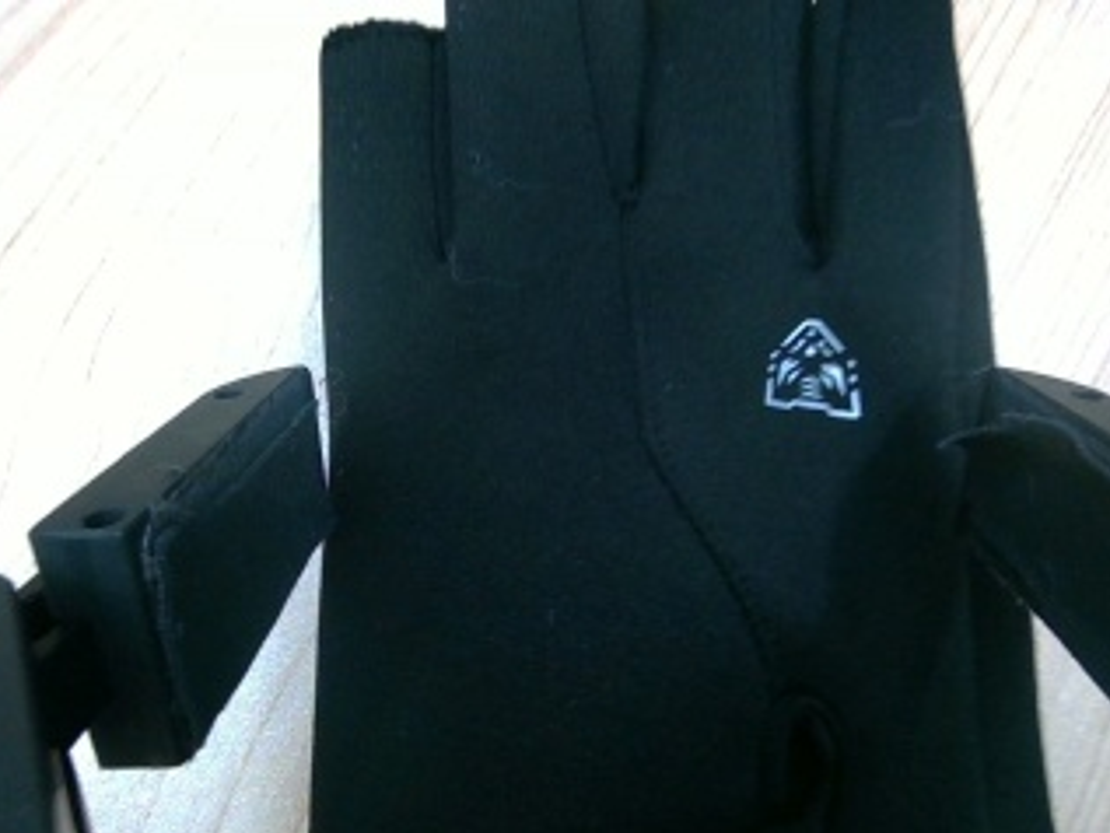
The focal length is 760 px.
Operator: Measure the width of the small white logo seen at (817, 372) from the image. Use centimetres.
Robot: 1.3 cm
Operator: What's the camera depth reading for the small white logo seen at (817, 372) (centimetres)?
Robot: 11.2 cm
